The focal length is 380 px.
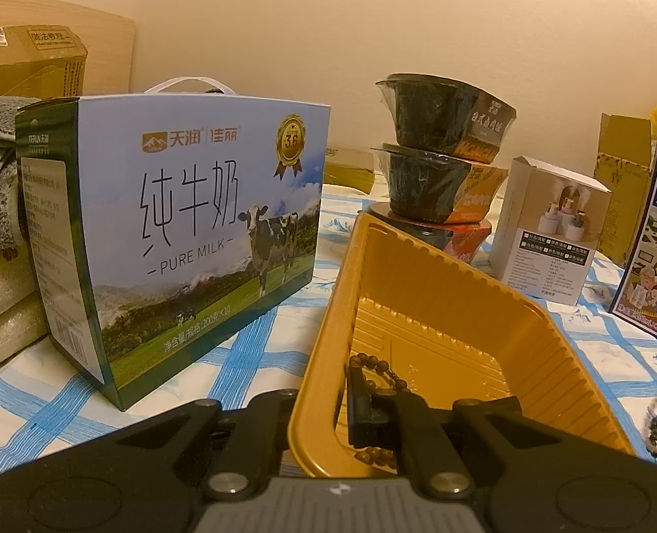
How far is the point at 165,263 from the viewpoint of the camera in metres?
0.233

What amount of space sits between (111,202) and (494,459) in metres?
0.208

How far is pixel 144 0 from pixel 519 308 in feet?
4.969

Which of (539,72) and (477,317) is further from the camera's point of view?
(539,72)

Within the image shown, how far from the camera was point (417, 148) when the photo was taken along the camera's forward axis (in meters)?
0.425

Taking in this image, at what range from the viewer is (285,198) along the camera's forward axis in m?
0.340

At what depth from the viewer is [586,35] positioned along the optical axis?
0.946 m

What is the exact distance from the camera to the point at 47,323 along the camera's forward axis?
0.254 metres

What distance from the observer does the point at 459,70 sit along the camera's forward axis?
1.088 meters

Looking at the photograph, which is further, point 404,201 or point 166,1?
point 166,1

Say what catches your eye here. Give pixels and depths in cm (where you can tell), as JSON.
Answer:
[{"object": "dark bead bracelet", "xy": [375, 367]}, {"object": "small white box", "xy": [552, 230], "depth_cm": 45.4}, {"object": "blue-checked cloth", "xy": [228, 362], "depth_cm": 29.0}, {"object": "pale milk carton", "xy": [172, 245], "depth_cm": 23.5}, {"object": "yellow tray", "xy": [456, 326], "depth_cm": 33.8}]

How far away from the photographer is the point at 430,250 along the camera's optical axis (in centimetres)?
32.7

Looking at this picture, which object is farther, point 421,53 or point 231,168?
point 421,53

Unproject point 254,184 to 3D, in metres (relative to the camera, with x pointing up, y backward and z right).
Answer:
(0.066, -0.294, -0.059)

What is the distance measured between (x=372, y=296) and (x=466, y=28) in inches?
45.41

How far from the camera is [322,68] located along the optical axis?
1.126m

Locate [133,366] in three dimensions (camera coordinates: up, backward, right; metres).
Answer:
(-0.066, -0.224, -0.131)

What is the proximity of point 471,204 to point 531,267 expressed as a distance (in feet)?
0.427
